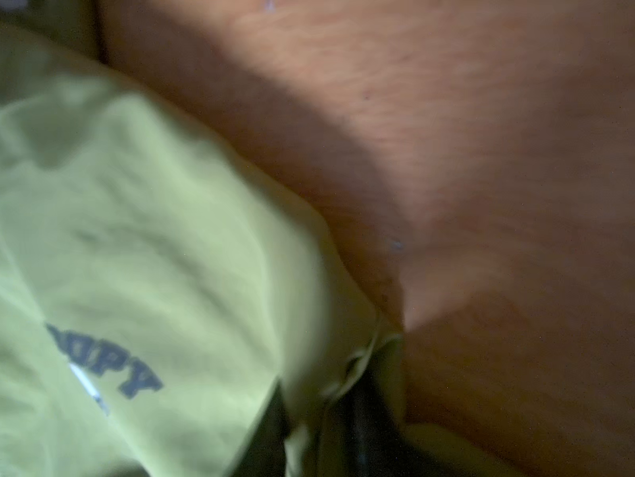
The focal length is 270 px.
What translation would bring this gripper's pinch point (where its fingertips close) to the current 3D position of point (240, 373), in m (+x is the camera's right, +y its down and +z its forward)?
(-0.028, -0.002, 0.005)

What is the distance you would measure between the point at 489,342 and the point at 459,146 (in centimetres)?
5.1

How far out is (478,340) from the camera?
0.075 meters

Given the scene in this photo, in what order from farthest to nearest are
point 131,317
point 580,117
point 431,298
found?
point 131,317, point 431,298, point 580,117

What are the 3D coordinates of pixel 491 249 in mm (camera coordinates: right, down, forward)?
(46, 3, 70)

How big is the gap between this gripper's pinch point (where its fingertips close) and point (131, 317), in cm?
7.3

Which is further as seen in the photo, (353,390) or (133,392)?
(133,392)

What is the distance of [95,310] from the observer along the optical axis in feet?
0.336

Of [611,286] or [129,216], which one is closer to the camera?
[611,286]

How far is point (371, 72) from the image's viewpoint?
0.075 m

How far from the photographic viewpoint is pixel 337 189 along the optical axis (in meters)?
0.085

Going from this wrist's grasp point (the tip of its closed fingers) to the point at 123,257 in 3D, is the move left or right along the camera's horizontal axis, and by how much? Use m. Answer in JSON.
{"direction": "left", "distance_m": 0.068}

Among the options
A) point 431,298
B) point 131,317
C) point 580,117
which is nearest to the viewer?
point 580,117

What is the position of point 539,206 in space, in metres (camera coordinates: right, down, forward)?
(0.054, -0.007, 0.064)

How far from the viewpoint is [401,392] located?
86 mm

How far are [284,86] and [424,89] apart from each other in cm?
4.4

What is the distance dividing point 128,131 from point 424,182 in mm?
98

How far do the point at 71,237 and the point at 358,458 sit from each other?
0.380 feet

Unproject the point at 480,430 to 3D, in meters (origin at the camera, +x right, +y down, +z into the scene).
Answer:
(0.048, 0.053, 0.079)

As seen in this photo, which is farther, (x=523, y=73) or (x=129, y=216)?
(x=129, y=216)

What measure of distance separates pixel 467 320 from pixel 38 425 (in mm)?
232

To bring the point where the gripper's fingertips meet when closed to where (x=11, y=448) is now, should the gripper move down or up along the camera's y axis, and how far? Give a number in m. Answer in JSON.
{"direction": "down", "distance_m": 0.068}

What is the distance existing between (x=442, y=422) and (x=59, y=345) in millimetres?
147

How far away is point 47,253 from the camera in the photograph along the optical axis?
100mm

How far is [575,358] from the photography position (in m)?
0.066

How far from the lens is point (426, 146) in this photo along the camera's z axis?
72 mm

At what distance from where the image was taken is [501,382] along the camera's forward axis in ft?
0.244
